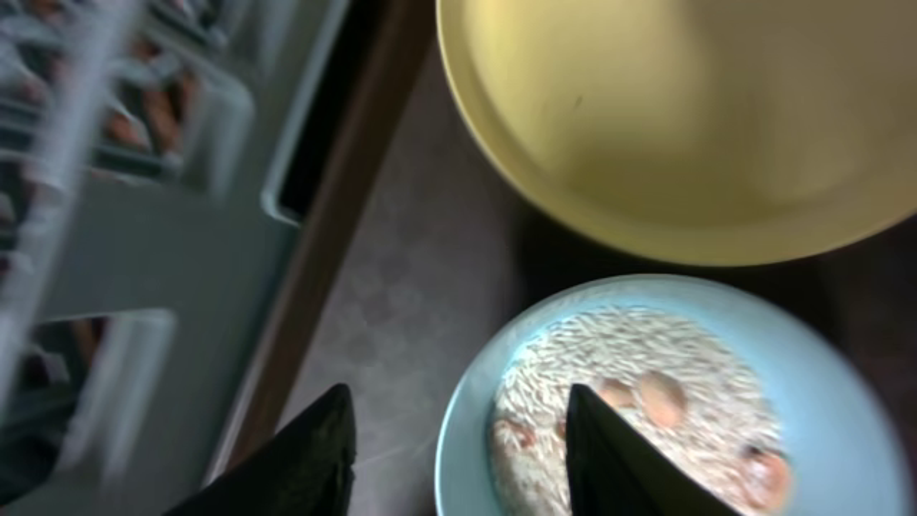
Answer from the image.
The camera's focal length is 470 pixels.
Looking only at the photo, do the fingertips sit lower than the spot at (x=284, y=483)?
No.

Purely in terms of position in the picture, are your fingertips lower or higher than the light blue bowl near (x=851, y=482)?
The fingertips are higher in the picture.

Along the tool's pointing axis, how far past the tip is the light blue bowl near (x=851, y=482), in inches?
The light blue bowl near (x=851, y=482) is 1.0 inches ahead.

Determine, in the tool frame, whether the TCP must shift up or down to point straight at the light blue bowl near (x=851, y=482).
To aim directly at the light blue bowl near (x=851, y=482), the end effector must shift, in its own frame, down.

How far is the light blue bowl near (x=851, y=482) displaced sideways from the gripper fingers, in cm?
Around 11.8 centimetres right.

